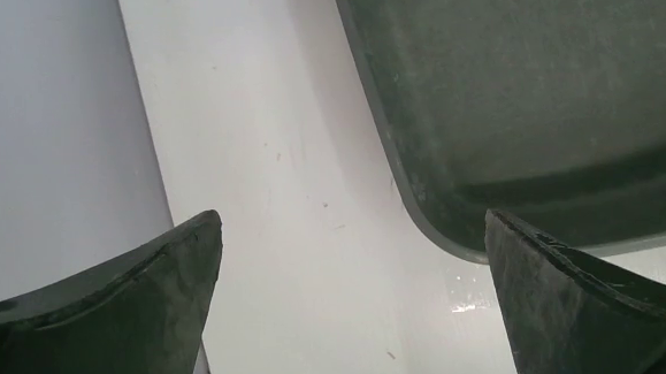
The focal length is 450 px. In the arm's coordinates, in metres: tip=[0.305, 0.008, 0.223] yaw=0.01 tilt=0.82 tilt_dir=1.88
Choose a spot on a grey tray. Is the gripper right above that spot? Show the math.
Grey tray: pixel (535, 31)
Where the gripper would land: (437, 164)
Offset right in the picture ≈ 0.067 m
Offset up in the picture ≈ 0.093 m
Picture right, in the arm's axes = (cos(yaw), sin(yaw)) = (cos(0.01), sin(0.01)) = (1.000, 0.010)
Picture up, in the arm's axes = (-sin(yaw), cos(yaw)) = (-0.010, 1.000)
Move = offset right · picture right + offset up · picture up = 0.067 · (1.000, 0.010) + 0.093 · (-0.010, 1.000) = (0.066, 0.094) m
Target = tip + move = (0.305, 0.008) + (0.066, 0.094) = (0.371, 0.102) m
Length of the move = √(0.066² + 0.094²) = 0.115 m
Lined up (within 0.02 m)? 0.115 ≥ 0.02, so no
